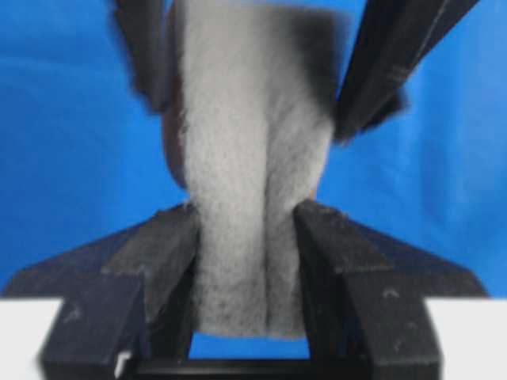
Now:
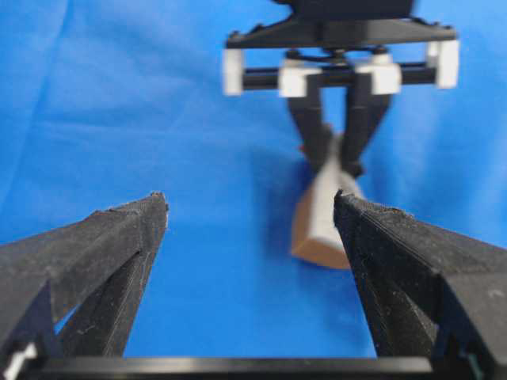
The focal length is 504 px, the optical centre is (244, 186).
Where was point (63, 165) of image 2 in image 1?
[15, 136]
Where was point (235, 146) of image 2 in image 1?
hidden
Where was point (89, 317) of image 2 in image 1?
on the gripper
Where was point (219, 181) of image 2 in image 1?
hidden
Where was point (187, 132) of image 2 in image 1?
hidden
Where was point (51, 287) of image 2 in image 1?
on the gripper
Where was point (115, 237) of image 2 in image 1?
on the gripper
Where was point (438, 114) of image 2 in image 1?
out of view
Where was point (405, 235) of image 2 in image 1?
on the gripper
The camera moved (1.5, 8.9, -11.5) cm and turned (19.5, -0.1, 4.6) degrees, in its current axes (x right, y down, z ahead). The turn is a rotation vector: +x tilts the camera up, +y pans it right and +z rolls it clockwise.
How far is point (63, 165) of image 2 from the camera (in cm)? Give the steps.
Match in image 1: (15, 136)
Lens distortion: small
Without the rotation = (15, 136) rotated by (-19.5, 0.1, -4.6) degrees = (13, 329)
Shift in y = 329 - 165 = 164 px
Pixels from centre = 329 - 186 = 143 px
Depth = (focal length · move down - pixels from centre · move ahead) / shift = (504 · 8.9 - 143 · (-11.5)) / 164 = (4485.6 - (-1644.5)) / 164 = 6130.1 / 164 = 37.4 cm
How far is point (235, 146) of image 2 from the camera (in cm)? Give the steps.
Match in image 1: hidden, so can't triangulate
Estimated depth ≈ 38.9 cm
